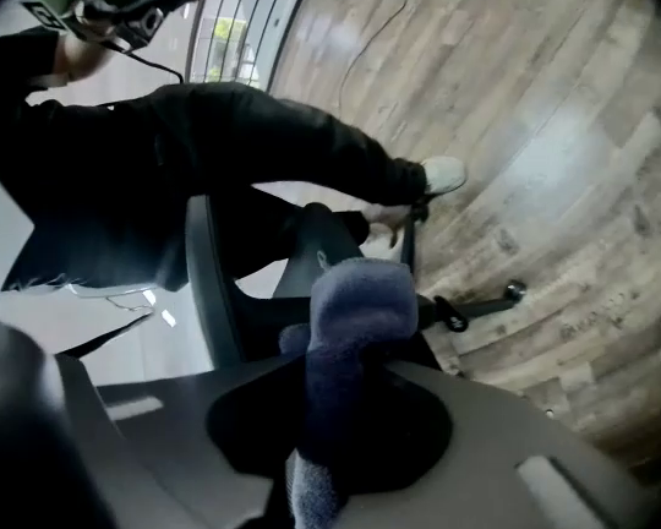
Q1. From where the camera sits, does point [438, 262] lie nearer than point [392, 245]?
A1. yes

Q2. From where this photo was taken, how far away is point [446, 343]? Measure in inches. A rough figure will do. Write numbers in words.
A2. twenty-three inches

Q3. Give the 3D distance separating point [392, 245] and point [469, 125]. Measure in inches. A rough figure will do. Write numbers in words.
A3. twenty inches

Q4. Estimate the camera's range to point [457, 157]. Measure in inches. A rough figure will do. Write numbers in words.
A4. eighteen inches

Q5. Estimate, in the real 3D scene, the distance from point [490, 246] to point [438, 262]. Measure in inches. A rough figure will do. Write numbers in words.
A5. seven inches

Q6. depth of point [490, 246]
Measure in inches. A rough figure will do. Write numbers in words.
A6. seventeen inches

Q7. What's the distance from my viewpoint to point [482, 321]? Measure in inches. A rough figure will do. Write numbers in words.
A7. nineteen inches

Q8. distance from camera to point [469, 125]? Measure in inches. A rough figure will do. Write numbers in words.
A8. fifteen inches

